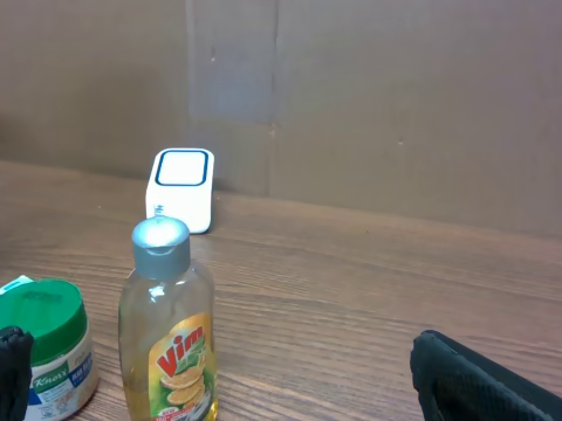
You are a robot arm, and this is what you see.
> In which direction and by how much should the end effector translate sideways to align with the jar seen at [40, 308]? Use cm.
13.4 to the left
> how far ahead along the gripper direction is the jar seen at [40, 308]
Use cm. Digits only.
13.8
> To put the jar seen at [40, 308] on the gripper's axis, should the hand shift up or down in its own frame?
down
